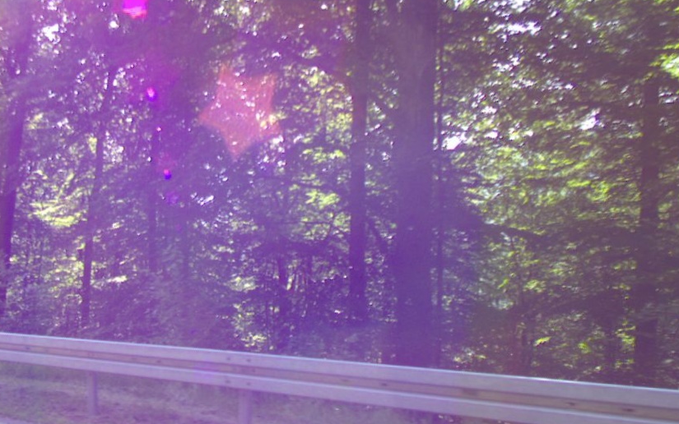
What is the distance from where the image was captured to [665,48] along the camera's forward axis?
17.3 m

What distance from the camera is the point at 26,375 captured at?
10742mm

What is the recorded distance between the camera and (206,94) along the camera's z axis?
19.7 m

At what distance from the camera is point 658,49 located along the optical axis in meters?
17.5

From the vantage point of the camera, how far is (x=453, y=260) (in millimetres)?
24601

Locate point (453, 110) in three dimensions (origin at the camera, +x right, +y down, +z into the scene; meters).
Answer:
(1.51, -1.34, 11.83)

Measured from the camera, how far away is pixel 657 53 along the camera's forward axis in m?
18.3

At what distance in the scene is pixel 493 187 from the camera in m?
24.8

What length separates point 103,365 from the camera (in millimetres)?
7717

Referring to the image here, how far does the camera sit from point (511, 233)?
16.3 m
